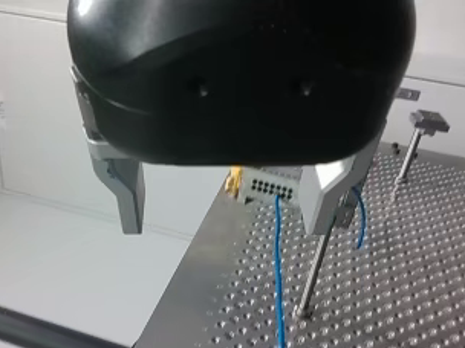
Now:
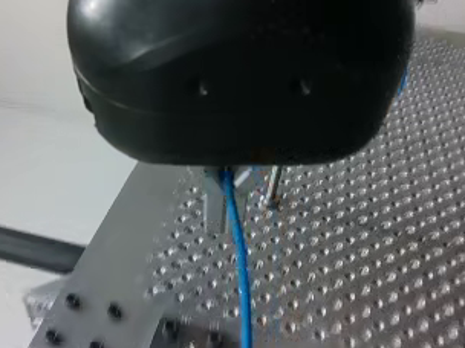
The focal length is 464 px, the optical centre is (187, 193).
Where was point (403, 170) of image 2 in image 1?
[424, 288]
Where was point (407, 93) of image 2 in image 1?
[422, 216]
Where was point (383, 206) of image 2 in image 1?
[408, 323]
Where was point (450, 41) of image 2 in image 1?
[458, 168]
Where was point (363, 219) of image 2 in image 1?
[390, 334]
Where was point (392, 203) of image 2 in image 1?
[416, 320]
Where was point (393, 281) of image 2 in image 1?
out of view
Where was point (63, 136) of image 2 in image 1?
[84, 230]
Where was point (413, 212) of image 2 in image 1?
[437, 330]
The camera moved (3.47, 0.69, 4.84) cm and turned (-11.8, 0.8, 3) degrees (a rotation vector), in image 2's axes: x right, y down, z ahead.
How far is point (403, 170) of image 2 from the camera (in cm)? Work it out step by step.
Same point in image 1: (424, 288)
Lens distortion: small
Corrected for the turn = (424, 288) rotated by (11.8, -0.8, -3) degrees = (414, 179)
Disparity in x = 414 - 403 = 11 px
Pixels from centre = 414 - 187 = 227 px
Depth = (focal length · move right - pixels from centre · move ahead) / disparity = (464 · 3.47 - 227 · 4.84) / 11 = (1610.08 - 1098.68) / 11 = 511.4 / 11 = 46.5 cm
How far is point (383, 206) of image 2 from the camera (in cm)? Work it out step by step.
Same point in image 1: (408, 323)
Lens distortion: small
Corrected for the turn = (408, 323) rotated by (11.8, -0.8, -3) degrees = (397, 213)
Disparity in x = 397 - 383 = 14 px
Pixels from centre = 397 - 187 = 210 px
Depth = (focal length · move right - pixels from centre · move ahead) / disparity = (464 · 3.47 - 210 · 4.84) / 14 = (1610.08 - 1016.4) / 14 = 593.68 / 14 = 42.4 cm
